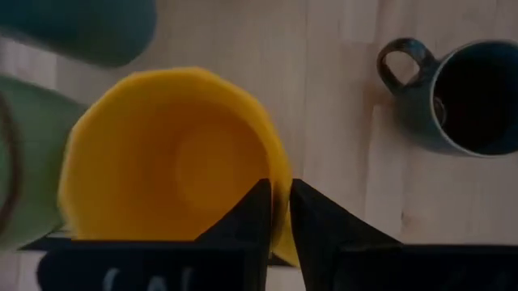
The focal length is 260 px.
Q1. Give the along-axis distance from the fingertip plane to the orange mug located at (x=169, y=162). Report lengths in inches.
A1. Estimated 1.4 inches.

Q2. gripper has to go right for the orange mug located at (x=169, y=162)?
A2. No

